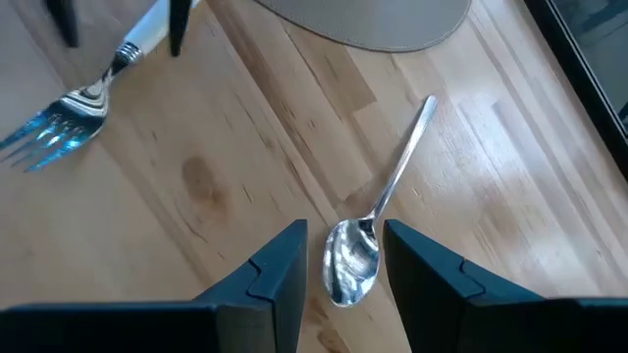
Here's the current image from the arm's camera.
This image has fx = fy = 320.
In pixel coordinates with the origin at the top-left and y increasing downward, which has the smaller y value: the spoon located at <351, 248> or the slim silver metal utensil located at <66, 124>?
(1) the spoon
(2) the slim silver metal utensil
Answer: (2)
Ranked by vertical place in the image, with rank 1 nearest the top edge, which of the slim silver metal utensil located at <66, 124> or the spoon located at <351, 248> has the lower-numbered rank?
(1) the spoon
(2) the slim silver metal utensil
Answer: (2)
If a marble started at the slim silver metal utensil located at <66, 124> and rolled straight toward the right edge of the photo, would it cross the photo's centre line?
(1) no
(2) yes
Answer: (2)
To slide the slim silver metal utensil located at <66, 124> toward the centre of the photo, which side of it should you push on, right or left?
(1) right
(2) left
Answer: (2)
